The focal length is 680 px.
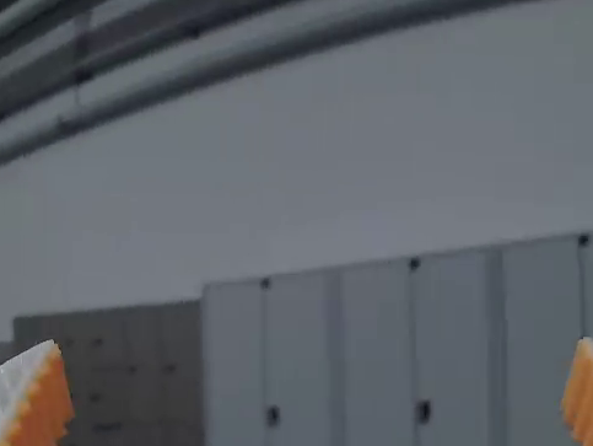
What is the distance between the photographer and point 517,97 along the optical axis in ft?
13.621

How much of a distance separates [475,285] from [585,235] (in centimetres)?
70.1

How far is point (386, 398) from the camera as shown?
388.6cm

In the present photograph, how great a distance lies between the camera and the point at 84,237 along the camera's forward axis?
5646mm

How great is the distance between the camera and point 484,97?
4.258m

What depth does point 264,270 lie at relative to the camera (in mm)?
4752

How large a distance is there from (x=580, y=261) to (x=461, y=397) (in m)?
1.026

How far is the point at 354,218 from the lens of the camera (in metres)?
4.517

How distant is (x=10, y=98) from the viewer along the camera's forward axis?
20.536 ft

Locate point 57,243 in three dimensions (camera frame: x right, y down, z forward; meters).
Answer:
(-2.165, 0.171, 5.807)

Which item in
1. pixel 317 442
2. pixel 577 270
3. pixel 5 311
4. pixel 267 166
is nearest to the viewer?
pixel 577 270

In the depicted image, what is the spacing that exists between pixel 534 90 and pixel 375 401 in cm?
222.0

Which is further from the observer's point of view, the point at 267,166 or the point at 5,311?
the point at 5,311

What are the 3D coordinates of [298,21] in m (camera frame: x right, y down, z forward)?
(0.015, -1.549, 5.011)

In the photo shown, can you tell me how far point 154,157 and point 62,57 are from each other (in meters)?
1.415

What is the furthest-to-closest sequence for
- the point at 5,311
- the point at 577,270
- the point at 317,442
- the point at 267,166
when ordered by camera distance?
the point at 5,311 → the point at 267,166 → the point at 317,442 → the point at 577,270

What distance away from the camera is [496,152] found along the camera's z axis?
415.7cm

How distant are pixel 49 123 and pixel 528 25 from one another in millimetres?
4387

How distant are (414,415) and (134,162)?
3146 millimetres

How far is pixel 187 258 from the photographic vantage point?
508.4cm

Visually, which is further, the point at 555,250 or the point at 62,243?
the point at 62,243

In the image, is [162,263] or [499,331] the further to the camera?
[162,263]

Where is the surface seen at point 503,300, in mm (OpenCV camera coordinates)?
(1150, 422, 3611)
